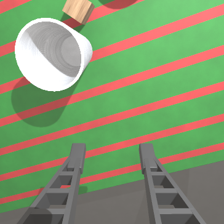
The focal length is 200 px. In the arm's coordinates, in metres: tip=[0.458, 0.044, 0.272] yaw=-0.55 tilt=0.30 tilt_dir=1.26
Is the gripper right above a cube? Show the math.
Cube: pixel (78, 7)
Spot straight below the gripper: (121, 89)
Offset right in the image ~ -0.058 m
Offset up in the image ~ 0.116 m
Image right, in the arm's axes = (cos(yaw), sin(yaw)) = (cos(-0.55), sin(-0.55)) = (0.853, -0.523)
Image up, in the arm's axes = (-sin(yaw), cos(yaw)) = (0.523, 0.853)
Move = offset right * image right + offset up * image up = -0.058 * (0.853, -0.523) + 0.116 * (0.523, 0.853) = (0.011, 0.129) m
New position = tip + move = (0.458, 0.044) + (0.011, 0.129) = (0.469, 0.173) m
Length of the move = sqrt(0.011**2 + 0.129**2) = 0.129 m
Lined up (within 0.02 m)? 0.129 >= 0.02, so no
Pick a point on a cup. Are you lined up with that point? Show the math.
Cup: pixel (51, 54)
Spot straight below the gripper: (121, 89)
Offset right in the image ~ -0.096 m
Offset up in the image ~ 0.056 m
Image right, in the arm's axes = (cos(yaw), sin(yaw)) = (cos(-0.55), sin(-0.55)) = (0.853, -0.523)
Image up, in the arm's axes = (-sin(yaw), cos(yaw)) = (0.523, 0.853)
Move = offset right * image right + offset up * image up = -0.096 * (0.853, -0.523) + 0.056 * (0.523, 0.853) = (-0.053, 0.098) m
New position = tip + move = (0.458, 0.044) + (-0.053, 0.098) = (0.405, 0.142) m
Length of the move = sqrt((-0.053)**2 + 0.098**2) = 0.111 m
Lined up (within 0.02 m)? 0.111 >= 0.02, so no
